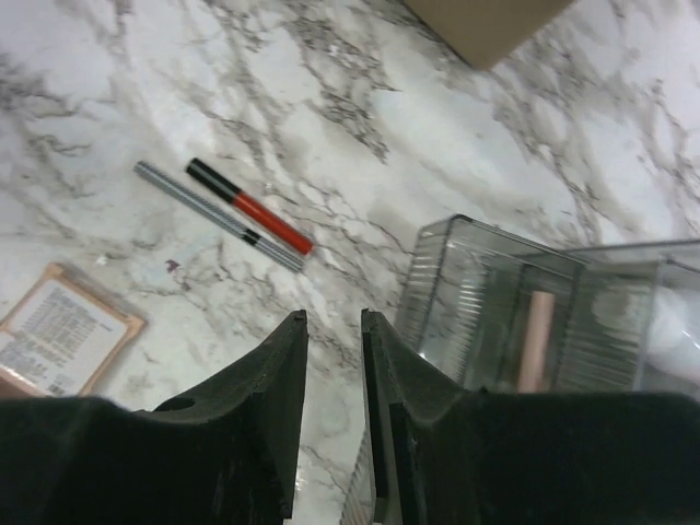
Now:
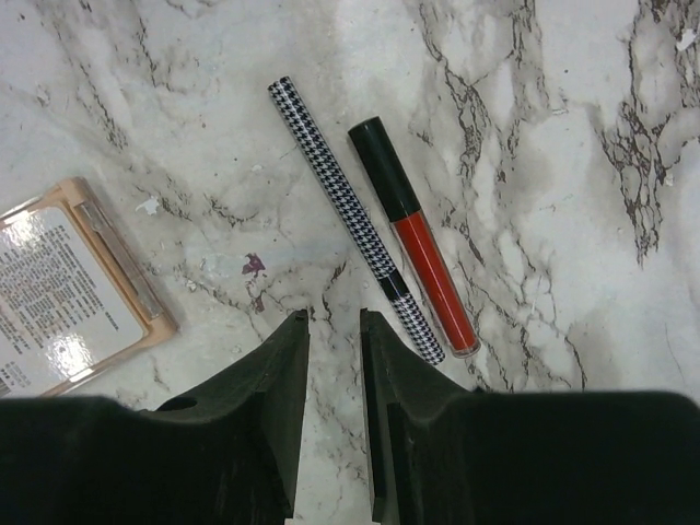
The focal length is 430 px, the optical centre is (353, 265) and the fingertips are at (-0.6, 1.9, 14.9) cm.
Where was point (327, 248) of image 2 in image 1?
[208, 237]
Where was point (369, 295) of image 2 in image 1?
[245, 252]
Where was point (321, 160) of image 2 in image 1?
[181, 193]
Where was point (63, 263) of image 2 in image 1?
[66, 306]
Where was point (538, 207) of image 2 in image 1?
[310, 161]
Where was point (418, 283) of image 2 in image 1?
[267, 232]
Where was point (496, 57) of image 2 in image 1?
[242, 102]
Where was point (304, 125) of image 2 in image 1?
[163, 180]
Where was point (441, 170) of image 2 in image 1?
[246, 168]
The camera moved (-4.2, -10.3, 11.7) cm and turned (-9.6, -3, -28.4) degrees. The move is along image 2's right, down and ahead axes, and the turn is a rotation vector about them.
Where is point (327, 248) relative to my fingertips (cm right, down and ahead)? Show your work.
Match in image 1: (208, 237)
Lens distortion: small
With the camera's turn undone = (208, 237) rotated by (9.6, 3, 28.4) degrees = (276, 104)
Shift in y = 104 − 248 = -144 px
Pixels from centre = 104 − 265 = -161 px
Depth = (focal length × move down − pixels from centre × move ahead) / shift = (430 × (-10.3) − (-161) × 11.7) / (-144) = (-4429 − (-1883.7)) / (-144) = -2545.3 / (-144) = 17.7 cm
Right of the camera = (x − centre x) × depth / focal length = (327 − 353) × 17.7 / 430 = -1.1 cm
Down from the camera = (y − centre y) × depth / focal length = (248 − 265) × 17.7 / 430 = -0.7 cm
From the fingertips = (right, down, depth) − fingertips = (-1.1, -0.7, 17.7) − (-0.6, 1.9, 14.9) = (-0.5, -2.6, 2.8) cm
Between the fingers? no
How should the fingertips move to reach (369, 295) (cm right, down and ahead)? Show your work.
Match in image 1: (245, 252)
Lens distortion: small
With the camera's turn undone = (245, 252) rotated by (9.6, 3, 28.4) degrees = (302, 137)
Shift in y = 137 − 295 = -158 px
Pixels from centre = 137 − 265 = -128 px
Depth = (focal length × move down − pixels from centre × move ahead) / shift = (430 × (-10.3) − (-128) × 11.7) / (-158) = (-4429 − (-1497.6)) / (-158) = -2931.4 / (-158) = 18.6 cm
Right of the camera = (x − centre x) × depth / focal length = (369 − 353) × 18.6 / 430 = 0.7 cm
Down from the camera = (y − centre y) × depth / focal length = (295 − 265) × 18.6 / 430 = 1.3 cm
From the fingertips = (right, down, depth) − fingertips = (0.7, 1.3, 18.6) − (-0.6, 1.9, 14.9) = (1.3, -0.6, 3.7) cm
Between the fingers? no
